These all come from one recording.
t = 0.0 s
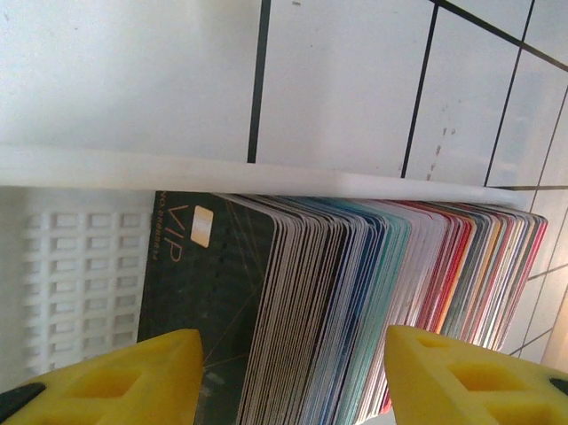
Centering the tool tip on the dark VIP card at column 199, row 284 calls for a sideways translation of 2.7 centimetres to the left.
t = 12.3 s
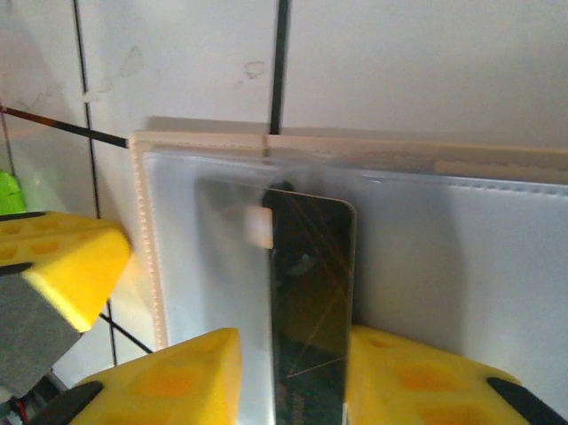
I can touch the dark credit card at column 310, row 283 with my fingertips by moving 0.5 centimetres to the right, 1.9 centimetres up and 0.2 centimetres forward.
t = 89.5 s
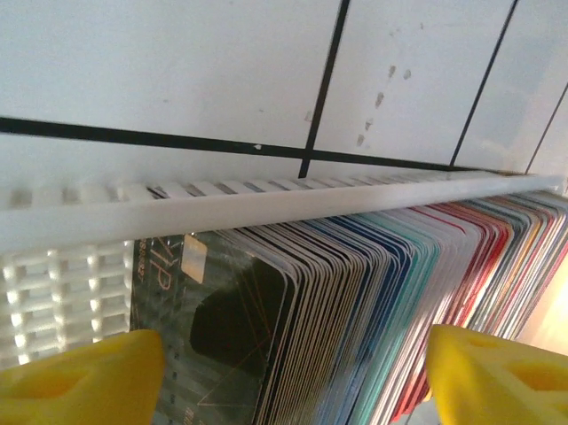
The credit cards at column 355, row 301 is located 2.2 centimetres from the end effector's fingertips.
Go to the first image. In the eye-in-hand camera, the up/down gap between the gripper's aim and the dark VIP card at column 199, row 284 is 0.7 centimetres up.
